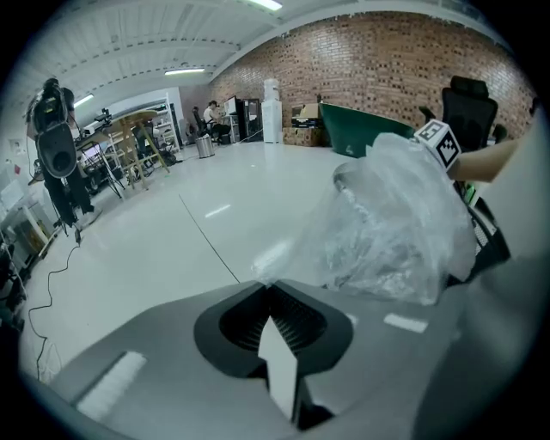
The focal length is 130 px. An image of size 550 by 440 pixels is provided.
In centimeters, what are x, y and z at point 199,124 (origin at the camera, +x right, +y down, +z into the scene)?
(-181.3, -241.4, 261.0)

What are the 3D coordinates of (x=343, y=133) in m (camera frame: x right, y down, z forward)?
(0.879, -1.048, 1.299)

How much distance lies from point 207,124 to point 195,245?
367.2 centimetres

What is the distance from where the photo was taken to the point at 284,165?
3.547 feet

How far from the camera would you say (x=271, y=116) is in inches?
83.83

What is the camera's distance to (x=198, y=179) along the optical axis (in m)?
0.964

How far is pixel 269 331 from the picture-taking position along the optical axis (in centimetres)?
21.6

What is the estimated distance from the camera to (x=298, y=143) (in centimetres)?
205.6

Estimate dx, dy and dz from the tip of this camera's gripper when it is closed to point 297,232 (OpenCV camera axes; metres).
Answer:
(0.082, -0.008, 0.325)

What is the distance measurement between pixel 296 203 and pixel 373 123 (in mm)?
1437

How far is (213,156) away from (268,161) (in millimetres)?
1035

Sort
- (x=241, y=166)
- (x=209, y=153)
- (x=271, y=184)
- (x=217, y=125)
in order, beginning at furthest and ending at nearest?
(x=217, y=125), (x=209, y=153), (x=241, y=166), (x=271, y=184)

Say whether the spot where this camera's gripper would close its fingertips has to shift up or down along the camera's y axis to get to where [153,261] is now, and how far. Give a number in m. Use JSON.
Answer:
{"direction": "down", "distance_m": 0.097}

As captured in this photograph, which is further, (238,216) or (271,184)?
(271,184)

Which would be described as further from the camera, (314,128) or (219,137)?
(219,137)

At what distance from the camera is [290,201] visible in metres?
0.595

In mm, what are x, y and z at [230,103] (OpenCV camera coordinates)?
(-1036, -2959, 2582)

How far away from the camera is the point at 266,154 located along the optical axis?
4.972ft

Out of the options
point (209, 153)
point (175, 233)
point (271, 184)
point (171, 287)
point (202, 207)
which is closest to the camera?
point (171, 287)

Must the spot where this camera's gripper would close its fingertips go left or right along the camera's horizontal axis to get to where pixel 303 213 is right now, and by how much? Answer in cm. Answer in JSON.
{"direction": "right", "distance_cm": 12.4}

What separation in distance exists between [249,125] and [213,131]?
103.9 cm

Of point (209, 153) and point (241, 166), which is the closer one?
point (241, 166)

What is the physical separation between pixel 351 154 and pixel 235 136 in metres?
2.962

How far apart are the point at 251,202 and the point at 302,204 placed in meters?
0.236

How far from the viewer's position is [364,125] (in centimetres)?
107.3

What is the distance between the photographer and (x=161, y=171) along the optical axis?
149.6 centimetres

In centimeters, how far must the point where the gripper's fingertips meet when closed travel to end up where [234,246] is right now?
32.1
